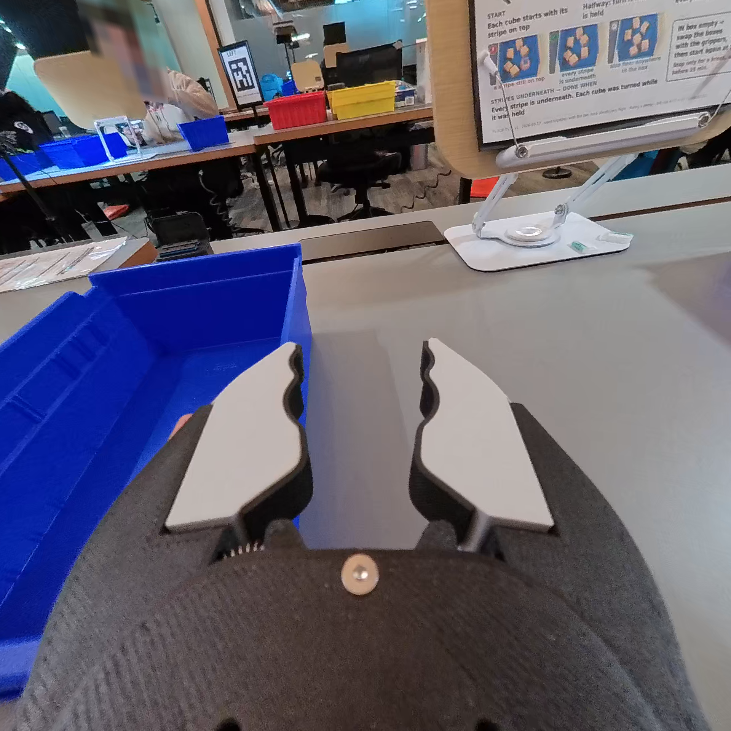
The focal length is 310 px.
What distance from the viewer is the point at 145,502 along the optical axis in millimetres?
65

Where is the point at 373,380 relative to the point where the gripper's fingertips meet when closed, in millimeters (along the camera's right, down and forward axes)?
(9, 24, 153)

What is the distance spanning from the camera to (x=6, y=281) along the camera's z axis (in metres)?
0.529

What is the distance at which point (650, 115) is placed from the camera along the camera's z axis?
314 mm

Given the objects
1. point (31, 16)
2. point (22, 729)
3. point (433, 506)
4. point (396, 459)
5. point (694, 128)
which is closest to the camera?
point (22, 729)

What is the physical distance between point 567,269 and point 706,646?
1.245ft

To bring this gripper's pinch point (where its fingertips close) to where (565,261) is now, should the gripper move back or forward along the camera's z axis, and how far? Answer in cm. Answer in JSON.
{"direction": "forward", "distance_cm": 27.3}

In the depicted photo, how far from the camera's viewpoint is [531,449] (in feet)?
0.252

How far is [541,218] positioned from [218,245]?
60.1cm

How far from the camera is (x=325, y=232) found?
0.606 meters

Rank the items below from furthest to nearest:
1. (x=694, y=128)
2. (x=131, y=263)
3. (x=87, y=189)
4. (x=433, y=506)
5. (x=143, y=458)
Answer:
(x=87, y=189) > (x=131, y=263) > (x=694, y=128) > (x=143, y=458) > (x=433, y=506)

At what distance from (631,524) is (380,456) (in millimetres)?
160

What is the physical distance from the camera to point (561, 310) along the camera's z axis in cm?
34.3

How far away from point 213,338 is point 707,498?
435 millimetres

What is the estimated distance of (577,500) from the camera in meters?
0.065

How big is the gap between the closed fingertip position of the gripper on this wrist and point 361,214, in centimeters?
237.7

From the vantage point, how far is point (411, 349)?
32.4cm

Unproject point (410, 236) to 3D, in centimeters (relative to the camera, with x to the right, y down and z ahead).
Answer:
(8.1, -22.9, 54.3)

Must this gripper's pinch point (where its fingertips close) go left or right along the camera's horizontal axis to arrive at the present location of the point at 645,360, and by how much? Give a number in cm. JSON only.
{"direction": "right", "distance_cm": 25.3}

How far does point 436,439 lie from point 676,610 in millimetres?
190

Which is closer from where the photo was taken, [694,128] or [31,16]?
[694,128]

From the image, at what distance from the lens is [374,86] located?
4.505 feet

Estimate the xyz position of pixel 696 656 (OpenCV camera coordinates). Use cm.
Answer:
(15.5, 13.6, 14.3)

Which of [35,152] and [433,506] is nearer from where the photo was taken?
[433,506]

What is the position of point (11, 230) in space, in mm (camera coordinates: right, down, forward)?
(-1922, -730, 1664)

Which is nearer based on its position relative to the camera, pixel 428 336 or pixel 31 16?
pixel 428 336

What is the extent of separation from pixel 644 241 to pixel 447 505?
0.563 m
